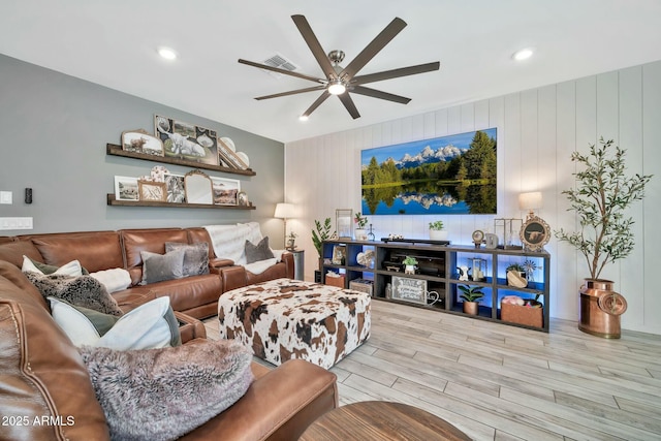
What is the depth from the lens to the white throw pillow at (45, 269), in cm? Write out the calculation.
Edges: (22, 263), (83, 269)
Actual size across the view ≈ 39.5 cm
Size in pixels = sqrt((83 - 22)^2 + (269 - 263)^2) = 61 px
Focal length ≈ 250 px
Depth = focal length * actual size / size in pixels = 250 * 39.5 / 61 = 161.9 cm
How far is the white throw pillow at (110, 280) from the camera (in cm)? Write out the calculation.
Edges: (89, 274), (131, 284)
Actual size across the view ≈ 40.9 cm
Size in pixels = sqrt((131 - 89)^2 + (284 - 274)^2) = 43 px
Depth = focal length * actual size / size in pixels = 250 * 40.9 / 43 = 237.8 cm
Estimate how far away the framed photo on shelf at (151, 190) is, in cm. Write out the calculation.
Edges: (138, 191), (167, 191)
Actual size across the view ≈ 36.4 cm
Size in pixels = 167 - 138 = 29 px
Depth = focal length * actual size / size in pixels = 250 * 36.4 / 29 = 313.8 cm
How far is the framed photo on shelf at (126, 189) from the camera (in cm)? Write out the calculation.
Edges: (126, 176), (126, 200)
Actual size across the view ≈ 29.3 cm
Size in pixels = 200 - 176 = 24 px
Depth = focal length * actual size / size in pixels = 250 * 29.3 / 24 = 305.2 cm
